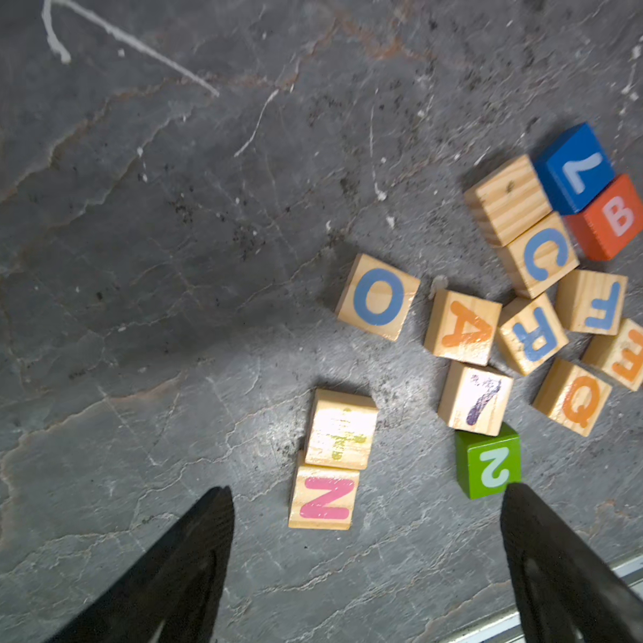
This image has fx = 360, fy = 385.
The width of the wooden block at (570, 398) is 33 millimeters.
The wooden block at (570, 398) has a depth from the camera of 190 millimeters.
